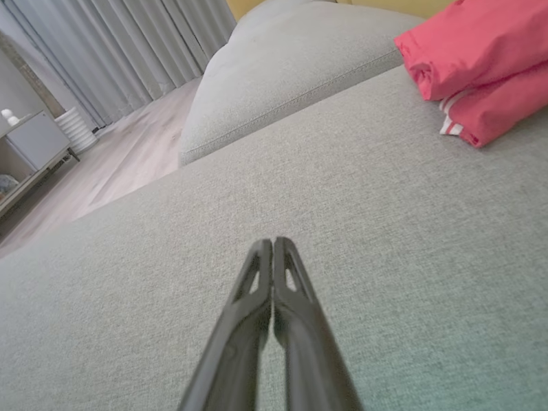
Out of the point at (109,224) and the point at (84,321), which is closer in? Answer in a sentence.
Answer:
Between the point at (109,224) and the point at (84,321), the lens is nearest to the point at (84,321).
What's the z-distance of the point at (306,321) from the camera? [cm] Answer in a sentence.
Answer:
From where the picture was taken, the point at (306,321) is about 6.9 cm away.
Distance between the point at (384,369) and the point at (306,321) please
[cm] Answer in a sentence.
Answer:
The point at (306,321) lies at a distance from the point at (384,369) of about 9.0 cm.
Where along the depth axis is the point at (179,80), counting from the camera? [cm] Answer in a sentence.
Answer:
The camera is separated from the point at (179,80) by 365.8 cm.
is the camera less than 8.1 cm away from the point at (384,369)
Return a boolean.
Answer:
false
please estimate depth for the point at (81,185)
[cm] Answer in a sentence.
Answer:
The point at (81,185) appears at a camera distance of 224.2 cm.
Estimate the distance between the camera and the point at (135,312). [cm] Answer in a sentence.
Answer:
The camera depth at the point at (135,312) is 22.8 cm.
